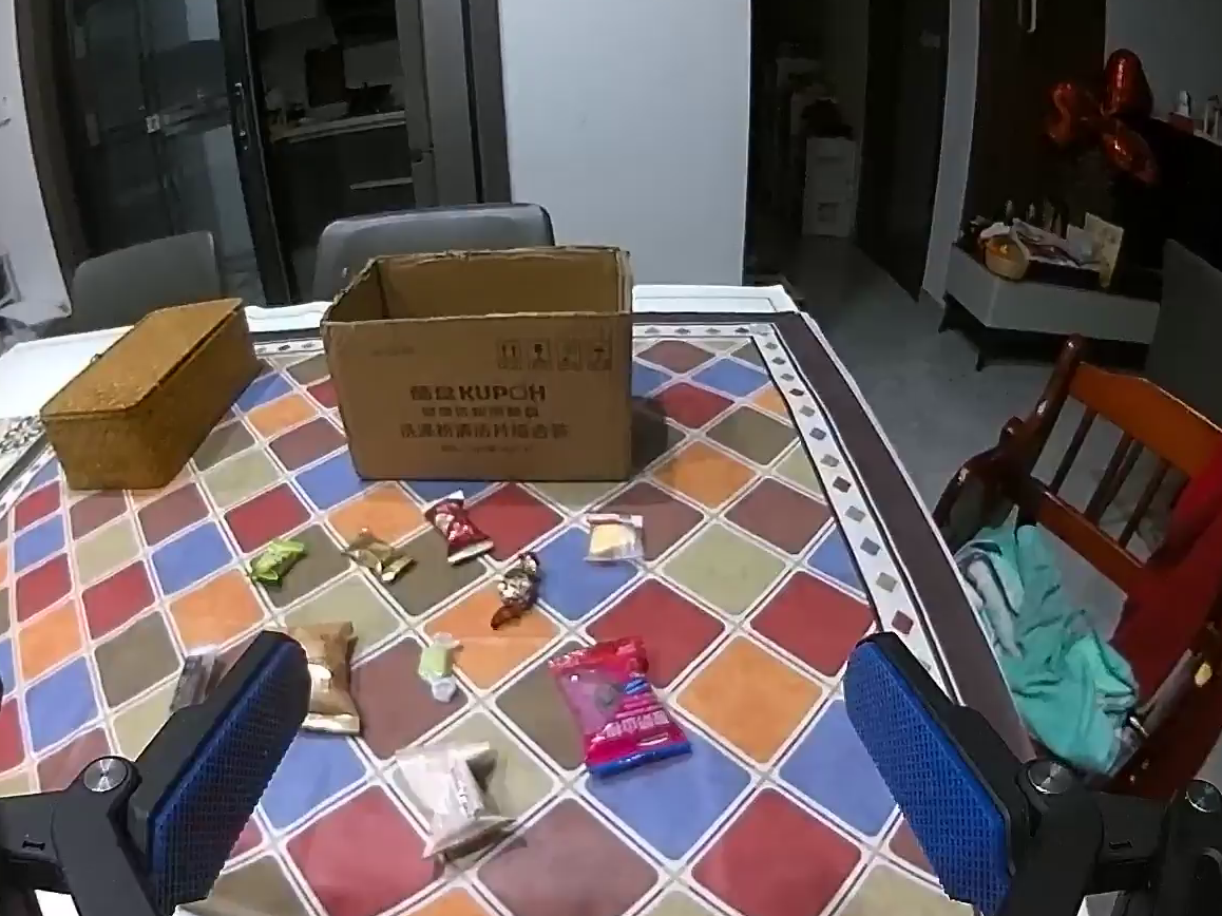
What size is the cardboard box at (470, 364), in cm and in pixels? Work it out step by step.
Actual span ≈ 23.1 cm
Opposite edges: (328, 364), (631, 364)
Apparent span = 631 − 328 = 303 px
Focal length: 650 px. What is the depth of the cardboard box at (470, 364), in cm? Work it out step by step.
Depth = focal length × actual span ÷ apparent span = 650 × 23.1 ÷ 303 = 49.6 cm
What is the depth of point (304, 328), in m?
0.842
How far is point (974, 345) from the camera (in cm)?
234.1
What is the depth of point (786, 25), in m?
3.355
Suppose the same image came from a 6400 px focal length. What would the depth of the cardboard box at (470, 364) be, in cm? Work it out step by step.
Depth = focal length × actual span ÷ apparent span = 6400 × 23.1 ÷ 303 = 487.9 cm
